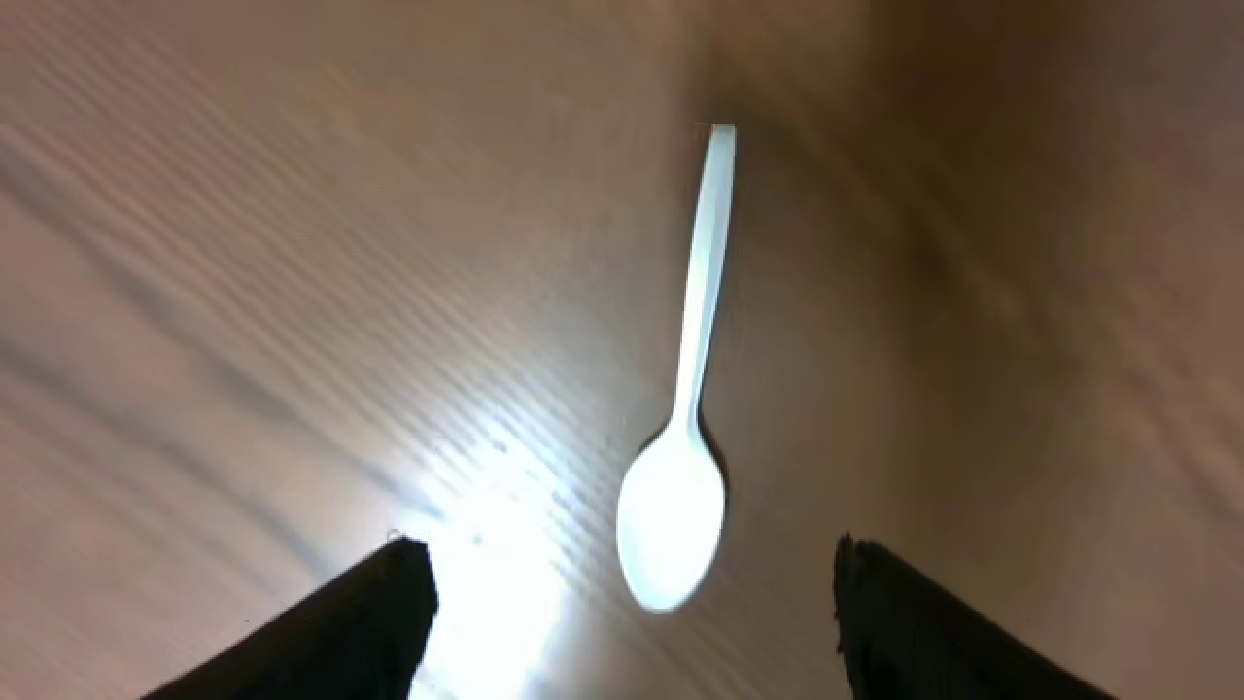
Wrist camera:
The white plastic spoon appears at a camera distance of 23.1 cm.
